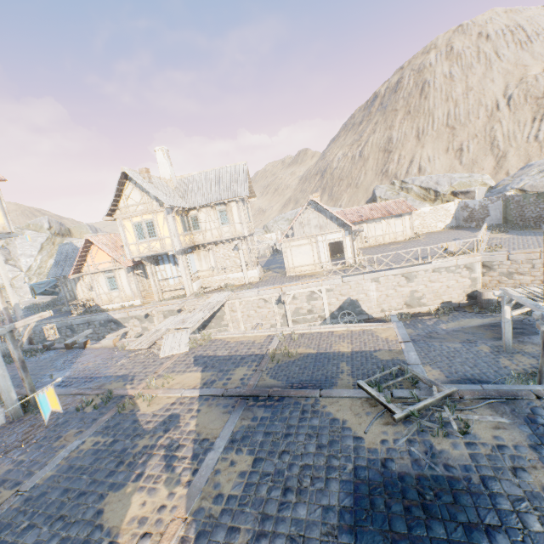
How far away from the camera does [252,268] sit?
76.5 ft

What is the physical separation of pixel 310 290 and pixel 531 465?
1500 centimetres

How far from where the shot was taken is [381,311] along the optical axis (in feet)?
63.3

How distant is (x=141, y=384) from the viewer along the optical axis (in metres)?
9.57

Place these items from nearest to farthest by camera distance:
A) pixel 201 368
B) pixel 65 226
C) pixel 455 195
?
pixel 201 368 < pixel 455 195 < pixel 65 226

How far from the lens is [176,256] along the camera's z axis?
67.8 feet

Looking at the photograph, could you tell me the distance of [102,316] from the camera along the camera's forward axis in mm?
21328

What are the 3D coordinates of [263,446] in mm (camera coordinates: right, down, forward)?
(-194, 3805, 5926)

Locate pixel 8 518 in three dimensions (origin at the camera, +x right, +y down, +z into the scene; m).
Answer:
(-5.20, 4.87, 5.36)

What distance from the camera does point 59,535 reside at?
4.83 meters

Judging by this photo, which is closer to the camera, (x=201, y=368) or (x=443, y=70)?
(x=201, y=368)

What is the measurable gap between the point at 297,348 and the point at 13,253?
51.9m

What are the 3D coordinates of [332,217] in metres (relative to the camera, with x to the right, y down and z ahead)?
(4.83, -4.36, 21.61)

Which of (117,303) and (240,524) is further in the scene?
(117,303)

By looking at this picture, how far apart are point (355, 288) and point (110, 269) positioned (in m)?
19.8

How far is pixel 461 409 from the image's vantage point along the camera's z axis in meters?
5.87

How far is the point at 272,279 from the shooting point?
23.0 meters

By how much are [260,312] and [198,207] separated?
966 cm

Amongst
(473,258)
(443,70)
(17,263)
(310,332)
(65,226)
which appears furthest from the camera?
(443,70)

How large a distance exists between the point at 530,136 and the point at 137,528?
6667cm

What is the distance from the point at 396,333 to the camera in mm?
9773

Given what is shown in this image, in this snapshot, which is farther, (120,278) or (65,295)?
(65,295)

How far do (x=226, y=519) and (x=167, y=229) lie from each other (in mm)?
17997
